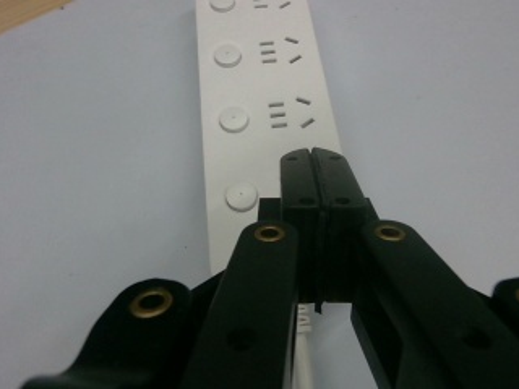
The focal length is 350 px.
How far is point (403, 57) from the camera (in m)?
0.24
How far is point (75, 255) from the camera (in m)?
0.18
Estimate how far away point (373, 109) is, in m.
0.22
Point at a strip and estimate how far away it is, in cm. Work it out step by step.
Location: (266, 89)
Edge pixels: (203, 137), (336, 129)
Apparent span = √((336 − 203)² + (137 − 129)²) = 133 px
Actual span ≈ 6.7 cm
Depth = focal length × actual span ÷ apparent span = 350 × 6.7 ÷ 133 = 17.6 cm
